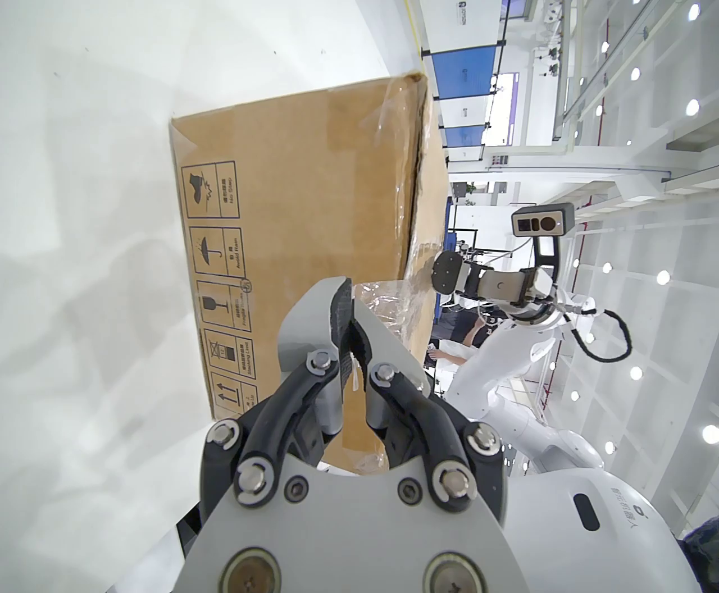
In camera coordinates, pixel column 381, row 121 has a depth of thirteen centimetres.
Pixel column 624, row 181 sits three hundred sixty-four centimetres from the camera.
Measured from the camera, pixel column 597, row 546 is thirty-six centimetres away.
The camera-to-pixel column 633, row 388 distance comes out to three hundred fifty-nine centimetres.
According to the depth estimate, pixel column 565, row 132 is four hundred fifty-three centimetres from the camera.
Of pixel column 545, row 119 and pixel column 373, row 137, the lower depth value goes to pixel column 373, row 137.
